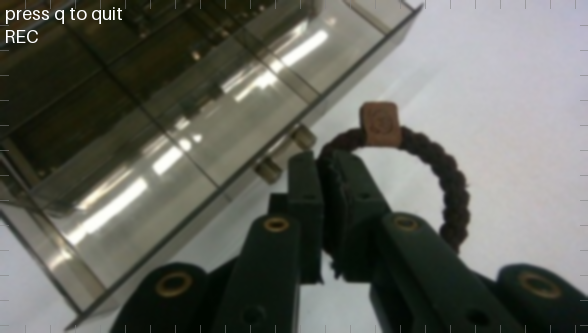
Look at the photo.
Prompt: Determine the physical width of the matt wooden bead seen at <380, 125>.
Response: 13 mm

